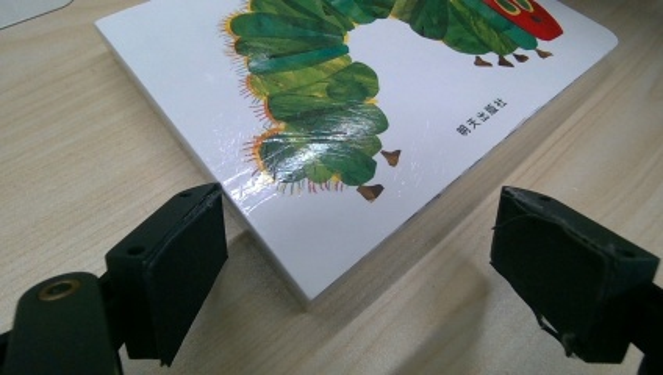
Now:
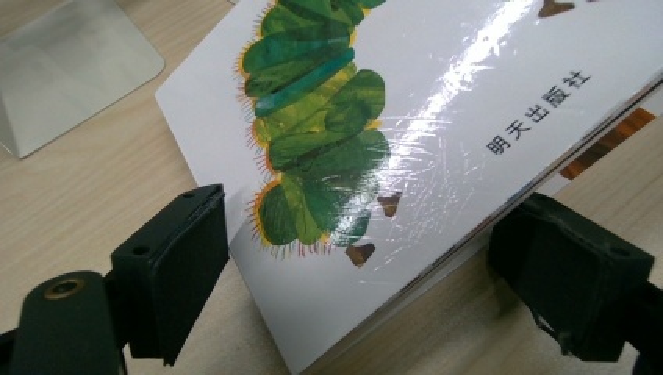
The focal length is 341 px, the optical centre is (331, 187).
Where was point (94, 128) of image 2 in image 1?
out of view
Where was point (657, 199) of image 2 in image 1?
[558, 171]
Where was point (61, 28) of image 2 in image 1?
out of view
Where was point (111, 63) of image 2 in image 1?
out of view
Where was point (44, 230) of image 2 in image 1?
out of view
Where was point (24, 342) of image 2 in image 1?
on the gripper
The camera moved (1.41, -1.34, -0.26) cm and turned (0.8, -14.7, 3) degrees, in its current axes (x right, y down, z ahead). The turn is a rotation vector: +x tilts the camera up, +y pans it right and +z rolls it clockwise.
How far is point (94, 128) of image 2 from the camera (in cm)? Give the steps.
In image 1: out of view, so can't triangulate
Estimated depth ≈ 16.7 cm
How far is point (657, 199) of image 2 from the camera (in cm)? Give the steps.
In image 1: (558, 171)
Lens distortion: small
Without the rotation = (558, 171) rotated by (-0.8, 14.7, -3) degrees = (713, 155)
Parallax in x = 713 - 657 = 56 px
Pixels from centre = 713 - 331 = 382 px
Depth = (focal length · move right - pixels from centre · move ahead) / parallax = (341 · 1.41 - 382 · (-0.26)) / 56 = (480.81 - (-99.32)) / 56 = 580.13 / 56 = 10.4 cm
